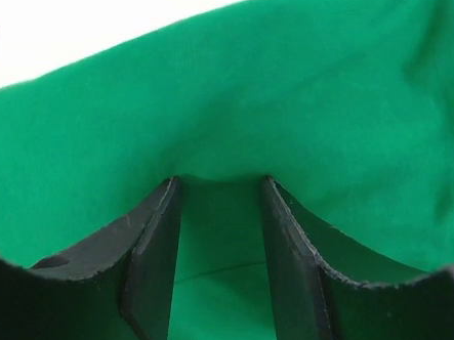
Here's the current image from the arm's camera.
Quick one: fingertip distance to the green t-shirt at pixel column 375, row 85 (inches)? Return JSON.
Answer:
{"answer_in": 2.6}
